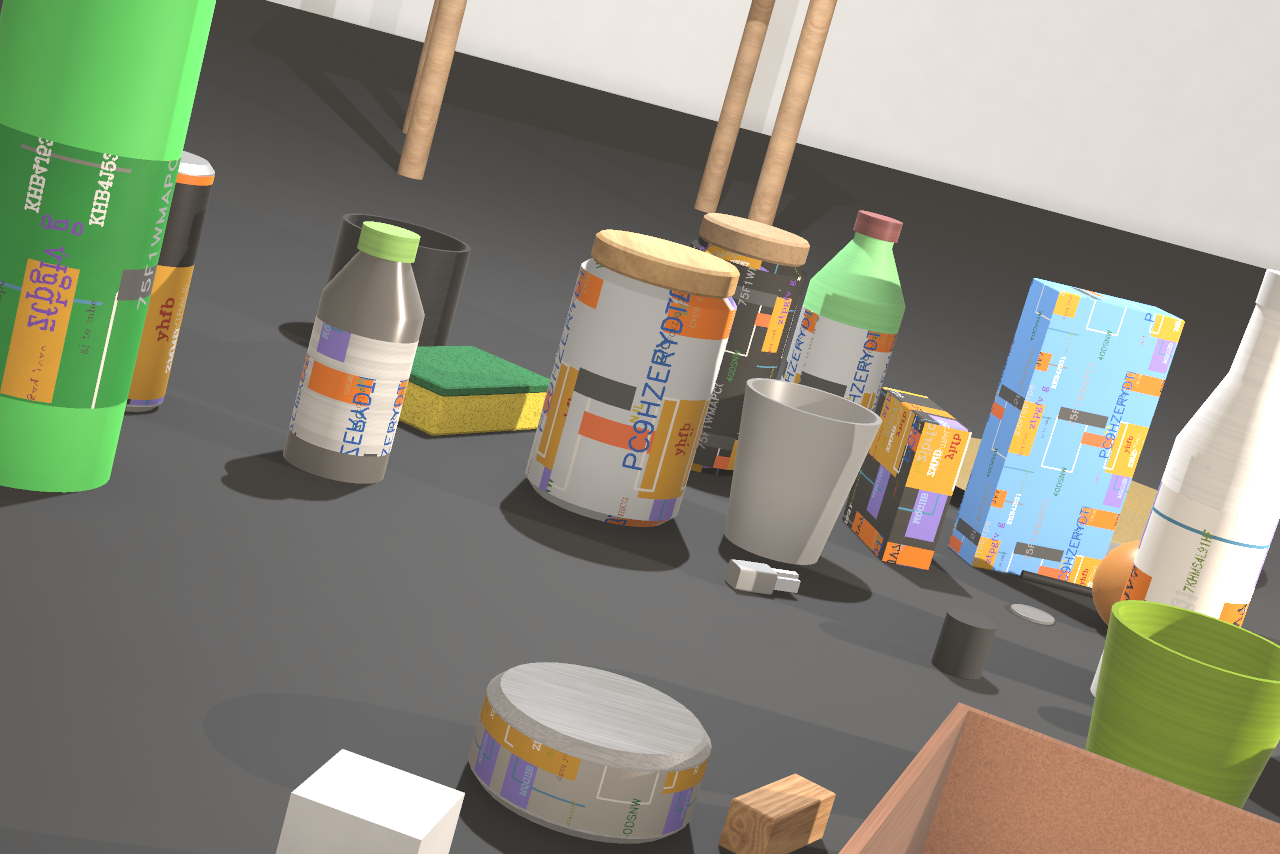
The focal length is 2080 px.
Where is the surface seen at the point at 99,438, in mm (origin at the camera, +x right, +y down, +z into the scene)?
(-245, 5, 943)

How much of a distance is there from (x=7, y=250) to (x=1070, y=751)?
1.615ft

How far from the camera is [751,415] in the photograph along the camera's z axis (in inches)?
44.90

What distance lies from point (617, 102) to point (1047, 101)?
92.1 centimetres

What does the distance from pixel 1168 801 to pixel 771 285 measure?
577 millimetres

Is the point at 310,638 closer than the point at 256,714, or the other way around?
the point at 256,714

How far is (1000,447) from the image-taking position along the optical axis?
1.25 meters

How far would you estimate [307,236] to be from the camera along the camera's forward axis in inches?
67.57

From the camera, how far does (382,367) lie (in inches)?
41.67

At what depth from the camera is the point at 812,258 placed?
8.139 ft

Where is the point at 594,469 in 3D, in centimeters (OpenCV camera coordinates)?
(-2.4, 2.3, 111.8)

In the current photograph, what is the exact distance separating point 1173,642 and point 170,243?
53.2 cm

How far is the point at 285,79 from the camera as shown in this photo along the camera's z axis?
2.80m

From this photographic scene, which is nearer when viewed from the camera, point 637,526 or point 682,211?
point 637,526

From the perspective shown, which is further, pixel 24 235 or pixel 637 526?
pixel 637 526

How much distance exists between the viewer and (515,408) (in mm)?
1262

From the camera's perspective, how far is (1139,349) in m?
1.24
